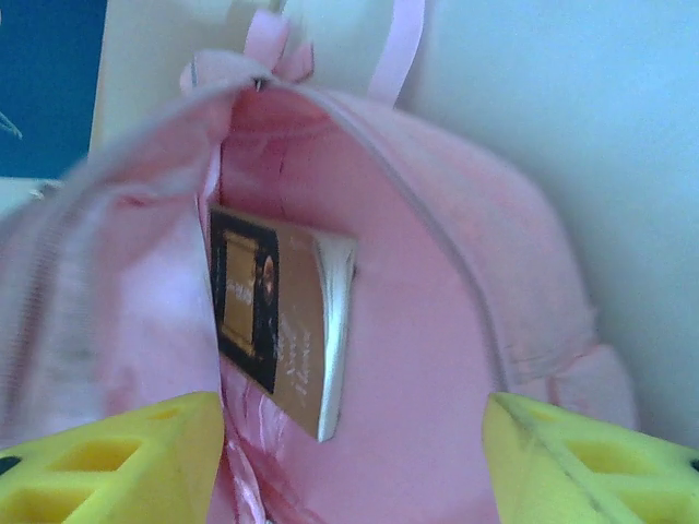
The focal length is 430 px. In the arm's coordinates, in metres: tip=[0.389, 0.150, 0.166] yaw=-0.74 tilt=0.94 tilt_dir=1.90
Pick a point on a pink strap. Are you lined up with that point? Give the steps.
Pink strap: pixel (399, 54)
Going straight down, the gripper lands at: (596, 330)
Gap right in the picture ≈ -0.128 m
Gap up in the picture ≈ 0.154 m
Picture right, in the arm's axes = (cos(yaw), sin(yaw)) = (cos(-0.74), sin(-0.74)) = (0.738, -0.674)
Picture up, in the arm's axes = (-sin(yaw), cos(yaw)) = (0.674, 0.738)
Move = gap right × picture right + gap up × picture up = -0.128 × (0.738, -0.674) + 0.154 × (0.674, 0.738) = (0.009, 0.200) m
Target = tip + move = (0.389, 0.150) + (0.009, 0.200) = (0.398, 0.350) m
Length of the move = √(0.009² + 0.200²) = 0.200 m
Lined up (within 0.02 m)? 0.200 ≥ 0.02, so no
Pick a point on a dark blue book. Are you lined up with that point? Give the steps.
Dark blue book: pixel (49, 38)
Going straight down, the gripper lands at: (596, 330)
Gap right in the picture ≈ -0.384 m
Gap up in the picture ≈ 0.206 m
Picture right, in the arm's axes = (cos(yaw), sin(yaw)) = (cos(-0.74), sin(-0.74)) = (0.738, -0.674)
Picture up, in the arm's axes = (-sin(yaw), cos(yaw)) = (0.674, 0.738)
Move = gap right × picture right + gap up × picture up = -0.384 × (0.738, -0.674) + 0.206 × (0.674, 0.738) = (-0.145, 0.411) m
Target = tip + move = (0.389, 0.150) + (-0.145, 0.411) = (0.244, 0.561) m
Length of the move = √((-0.145)² + 0.411²) = 0.436 m
Lined up (within 0.02 m)? 0.436 ≥ 0.02, so no
